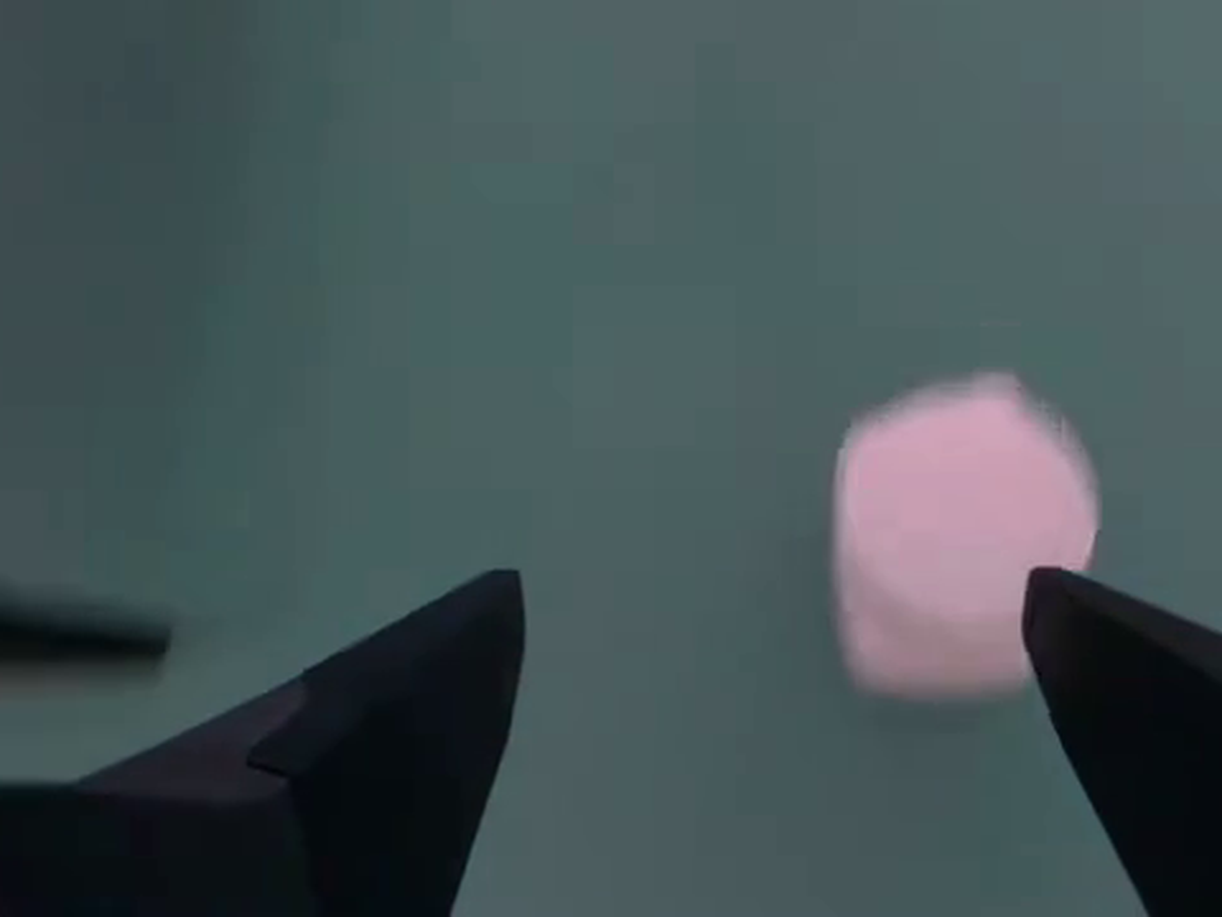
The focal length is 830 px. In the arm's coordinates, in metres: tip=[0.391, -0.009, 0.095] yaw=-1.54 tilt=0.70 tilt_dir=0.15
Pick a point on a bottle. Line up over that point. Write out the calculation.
Bottle: pixel (963, 566)
Spot straight below the gripper: (786, 680)
Offset right in the image ~ 0.027 m
Offset up in the image ~ 0.008 m
Image right, in the arm's axes = (cos(yaw), sin(yaw)) = (cos(-1.54), sin(-1.54)) = (0.031, -1.000)
Image up, in the arm's axes = (-sin(yaw), cos(yaw)) = (1.000, 0.031)
Move = offset right * image right + offset up * image up = 0.027 * (0.031, -1.000) + 0.008 * (1.000, 0.031) = (0.009, -0.027) m
Target = tip + move = (0.391, -0.009) + (0.009, -0.027) = (0.400, -0.036) m
Length of the move = sqrt(0.009**2 + (-0.027)**2) = 0.028 m
Already lined up (within 0.02 m)? 0.028 >= 0.02, so no
